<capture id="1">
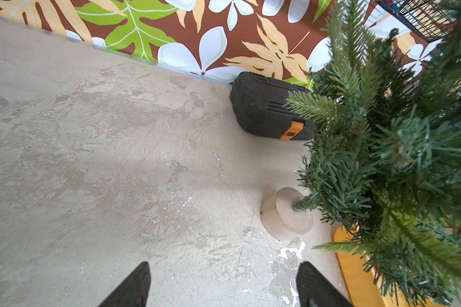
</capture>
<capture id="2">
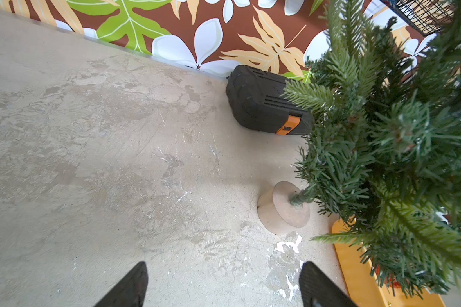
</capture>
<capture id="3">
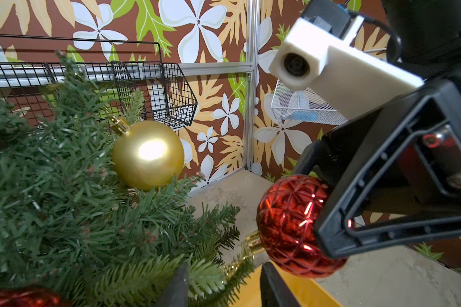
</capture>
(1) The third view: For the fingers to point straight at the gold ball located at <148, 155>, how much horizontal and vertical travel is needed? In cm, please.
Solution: Left 5.8cm and up 3.1cm
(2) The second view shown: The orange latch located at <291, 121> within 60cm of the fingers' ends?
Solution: Yes
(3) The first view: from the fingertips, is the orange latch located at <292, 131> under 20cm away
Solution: No
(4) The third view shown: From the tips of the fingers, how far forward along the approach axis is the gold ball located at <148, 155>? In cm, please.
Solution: 6.7cm
